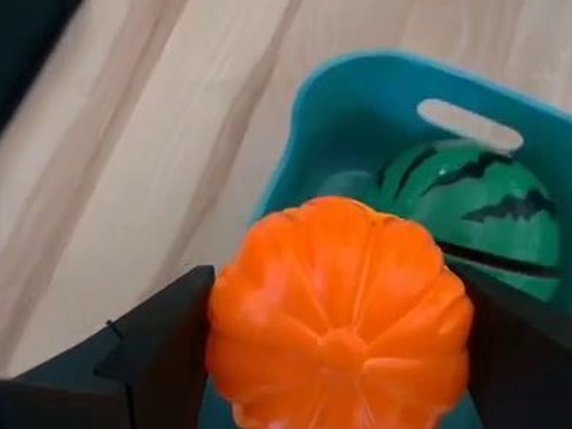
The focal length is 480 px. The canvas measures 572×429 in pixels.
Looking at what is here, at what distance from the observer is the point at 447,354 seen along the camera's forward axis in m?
0.082

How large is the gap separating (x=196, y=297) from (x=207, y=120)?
0.123 m

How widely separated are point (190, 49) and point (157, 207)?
2.79 inches

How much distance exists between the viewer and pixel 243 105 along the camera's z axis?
7.77 inches

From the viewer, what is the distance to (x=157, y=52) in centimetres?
20.3

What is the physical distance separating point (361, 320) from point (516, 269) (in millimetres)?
64

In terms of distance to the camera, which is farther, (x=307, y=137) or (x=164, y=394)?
(x=307, y=137)

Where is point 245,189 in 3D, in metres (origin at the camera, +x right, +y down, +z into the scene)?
(-0.016, -0.010, 0.188)

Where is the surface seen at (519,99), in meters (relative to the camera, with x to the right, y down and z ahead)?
(0.066, -0.032, 0.134)

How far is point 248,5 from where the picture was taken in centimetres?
20.9

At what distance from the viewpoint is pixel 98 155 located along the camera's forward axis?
190 mm

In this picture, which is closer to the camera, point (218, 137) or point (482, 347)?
point (482, 347)

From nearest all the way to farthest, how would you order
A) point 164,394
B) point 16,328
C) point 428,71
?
point 164,394 → point 428,71 → point 16,328

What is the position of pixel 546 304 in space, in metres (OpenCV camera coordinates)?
(0.045, 0.016, 0.083)

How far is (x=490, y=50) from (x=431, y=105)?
0.081 meters

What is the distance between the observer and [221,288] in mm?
88

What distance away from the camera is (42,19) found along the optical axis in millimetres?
194

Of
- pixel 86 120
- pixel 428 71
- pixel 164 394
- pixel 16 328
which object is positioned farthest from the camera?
pixel 86 120

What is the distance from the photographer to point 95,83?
0.651 ft

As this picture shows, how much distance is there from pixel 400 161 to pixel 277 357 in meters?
0.086

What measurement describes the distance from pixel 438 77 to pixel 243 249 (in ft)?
0.278

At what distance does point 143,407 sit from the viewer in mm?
63
